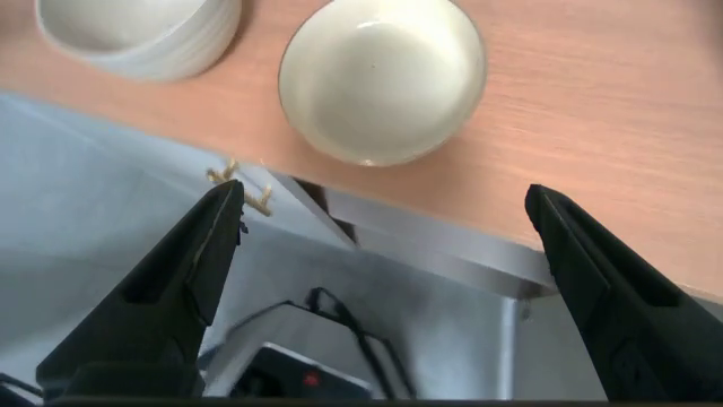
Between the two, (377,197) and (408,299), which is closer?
(377,197)

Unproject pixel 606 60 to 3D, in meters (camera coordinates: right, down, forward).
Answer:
(0.182, -0.108, 0.274)

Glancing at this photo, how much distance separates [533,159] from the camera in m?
0.256

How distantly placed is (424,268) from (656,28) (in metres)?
0.729

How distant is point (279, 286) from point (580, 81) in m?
0.926

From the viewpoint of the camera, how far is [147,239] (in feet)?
2.631

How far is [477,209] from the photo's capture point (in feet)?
0.820

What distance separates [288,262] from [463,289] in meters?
0.481

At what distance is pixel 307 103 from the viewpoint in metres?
0.292

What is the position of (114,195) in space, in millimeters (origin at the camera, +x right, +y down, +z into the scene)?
(-470, -18, 694)

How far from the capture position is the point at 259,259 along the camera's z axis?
1.071 metres

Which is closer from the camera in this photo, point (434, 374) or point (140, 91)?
point (140, 91)

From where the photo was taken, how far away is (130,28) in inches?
12.15

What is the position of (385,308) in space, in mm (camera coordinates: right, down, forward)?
(61, 270, 964)

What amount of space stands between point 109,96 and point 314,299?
0.762 metres

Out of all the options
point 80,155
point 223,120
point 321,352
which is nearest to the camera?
point 223,120

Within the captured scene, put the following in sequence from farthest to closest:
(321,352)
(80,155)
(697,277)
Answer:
(321,352) > (80,155) > (697,277)

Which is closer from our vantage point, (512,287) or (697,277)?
(697,277)

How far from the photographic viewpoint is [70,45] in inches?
10.59

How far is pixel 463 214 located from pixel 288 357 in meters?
0.742

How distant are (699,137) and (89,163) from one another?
797 mm

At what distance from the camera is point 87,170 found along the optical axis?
632mm

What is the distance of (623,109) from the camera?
259 millimetres
